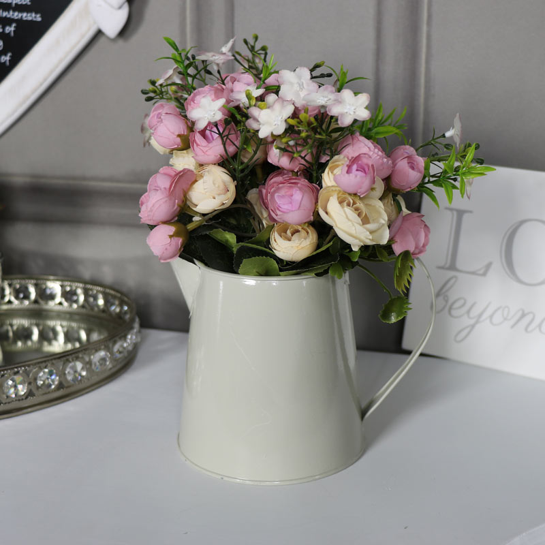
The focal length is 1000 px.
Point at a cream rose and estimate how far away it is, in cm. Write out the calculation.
Location: (353, 216)
Edge pixels: (318, 195), (387, 238)
Size in pixels = √((387 − 318)² + (238 − 195)²) = 81 px
Real size ≈ 5.0 cm
Distance = focal length × real size ÷ size in pixels = 1000 × 5.0 ÷ 81 = 61.7 cm
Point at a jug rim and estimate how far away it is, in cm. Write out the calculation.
Location: (256, 278)
Edge pixels: (180, 257), (346, 276)
Size in pixels = √((346 − 180)² + (276 − 257)²) = 167 px
Real size ≈ 11.1 cm
Distance = focal length × real size ÷ size in pixels = 1000 × 11.1 ÷ 167 = 66.5 cm
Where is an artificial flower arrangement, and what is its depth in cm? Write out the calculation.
Location: (289, 171)
Edge pixels: (142, 130), (466, 193)
Size in pixels = √((466 − 142)² + (193 − 130)²) = 330 px
Real size ≈ 21.7 cm
Distance = focal length × real size ÷ size in pixels = 1000 × 21.7 ÷ 330 = 65.8 cm
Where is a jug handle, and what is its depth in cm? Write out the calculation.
Location: (407, 362)
Edge pixels: (362, 419), (429, 274)
Size in pixels = √((429 − 362)² + (419 − 274)²) = 160 px
Real size ≈ 11.6 cm
Distance = focal length × real size ÷ size in pixels = 1000 × 11.6 ÷ 160 = 72.5 cm
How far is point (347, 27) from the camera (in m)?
0.872
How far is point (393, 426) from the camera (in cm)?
77.0
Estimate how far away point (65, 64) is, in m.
0.951
